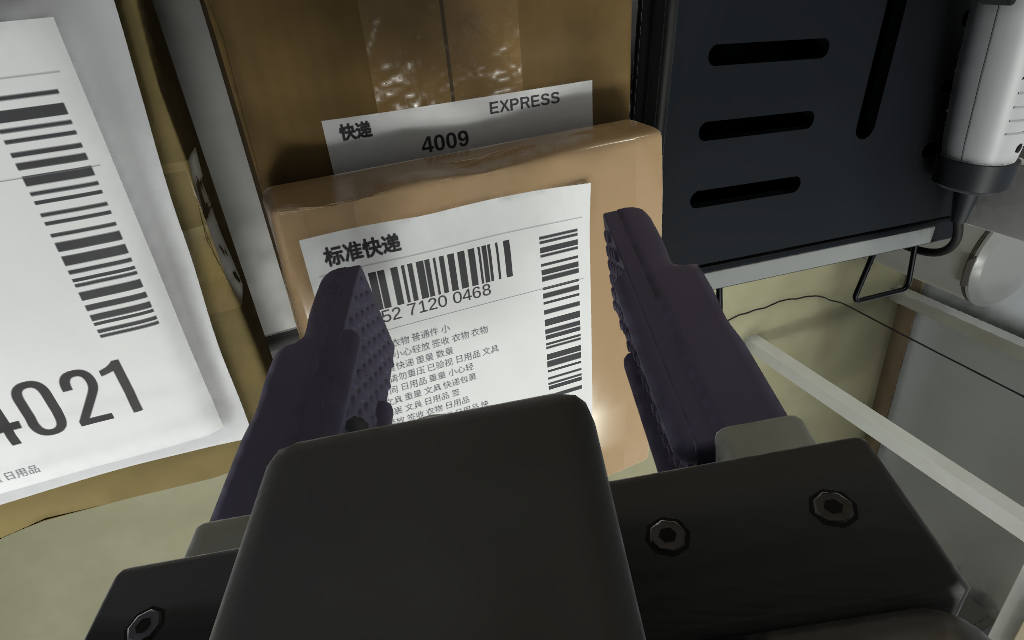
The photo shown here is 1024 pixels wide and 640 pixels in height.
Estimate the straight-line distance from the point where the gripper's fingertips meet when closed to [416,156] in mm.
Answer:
62

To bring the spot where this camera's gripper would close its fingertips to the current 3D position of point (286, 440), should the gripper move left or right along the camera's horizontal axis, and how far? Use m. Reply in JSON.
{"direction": "left", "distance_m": 0.034}

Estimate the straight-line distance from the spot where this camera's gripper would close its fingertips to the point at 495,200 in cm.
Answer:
4.1

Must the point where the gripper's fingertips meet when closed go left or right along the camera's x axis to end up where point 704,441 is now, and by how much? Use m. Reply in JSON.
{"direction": "right", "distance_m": 0.033}

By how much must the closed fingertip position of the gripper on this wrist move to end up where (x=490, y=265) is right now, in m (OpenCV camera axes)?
(-0.002, -0.008, 0.037)

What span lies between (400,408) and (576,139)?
10.6 cm

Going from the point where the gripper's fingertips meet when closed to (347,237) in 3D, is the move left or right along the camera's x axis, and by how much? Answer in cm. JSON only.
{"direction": "left", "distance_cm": 4.2}

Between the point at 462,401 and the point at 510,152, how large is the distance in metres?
0.09

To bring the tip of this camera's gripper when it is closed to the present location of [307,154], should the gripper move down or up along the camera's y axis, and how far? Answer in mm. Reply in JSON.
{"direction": "up", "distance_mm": 41}

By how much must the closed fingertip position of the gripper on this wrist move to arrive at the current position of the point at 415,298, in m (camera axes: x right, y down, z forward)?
(-0.025, 0.003, 0.032)

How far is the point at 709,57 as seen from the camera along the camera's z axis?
0.26 metres

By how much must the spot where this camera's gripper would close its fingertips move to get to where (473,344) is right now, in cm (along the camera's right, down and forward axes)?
(-0.8, 1.8, 4.8)

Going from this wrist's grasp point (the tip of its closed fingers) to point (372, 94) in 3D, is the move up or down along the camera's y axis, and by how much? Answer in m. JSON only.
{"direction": "up", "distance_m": 0.059}

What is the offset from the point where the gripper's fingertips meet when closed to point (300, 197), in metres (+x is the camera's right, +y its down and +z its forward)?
(-0.055, -0.026, 0.016)

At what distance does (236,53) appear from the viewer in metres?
0.17

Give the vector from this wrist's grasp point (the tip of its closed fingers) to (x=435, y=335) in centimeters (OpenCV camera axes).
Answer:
(-2.0, 1.4, 4.1)

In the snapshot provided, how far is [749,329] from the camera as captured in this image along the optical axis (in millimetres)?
1759

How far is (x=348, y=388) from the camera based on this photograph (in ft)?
0.39

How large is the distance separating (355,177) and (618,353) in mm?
116

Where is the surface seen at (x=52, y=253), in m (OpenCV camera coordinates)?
(-0.121, -0.017, 0.159)
